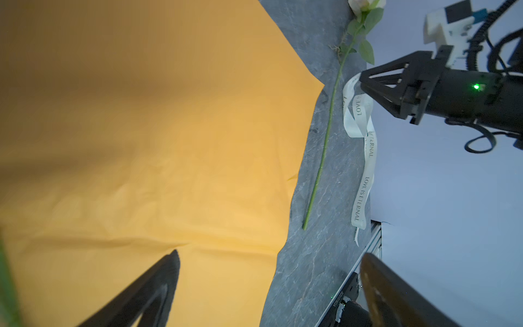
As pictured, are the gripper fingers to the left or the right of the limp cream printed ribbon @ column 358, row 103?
left
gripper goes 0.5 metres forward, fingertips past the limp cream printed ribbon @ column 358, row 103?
yes
